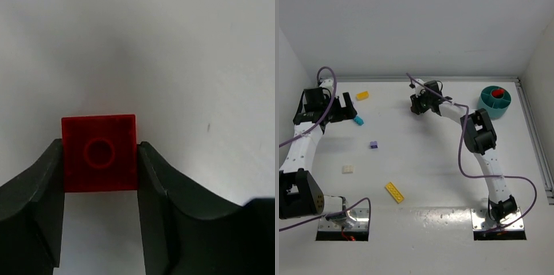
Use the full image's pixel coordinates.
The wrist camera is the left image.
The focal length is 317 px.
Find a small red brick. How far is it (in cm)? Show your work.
Location: (99, 135)
Edges: (98, 115), (101, 191)
Span in pixels = sqrt((101 - 98)^2 + (191 - 115)^2) = 76 px
Actual span: about 3.2 cm
Depth = focal length * actual span / span in pixels = 317 * 3.2 / 76 = 13.3 cm
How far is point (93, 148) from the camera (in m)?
0.134
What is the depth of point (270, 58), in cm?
15.2
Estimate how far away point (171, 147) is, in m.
0.153
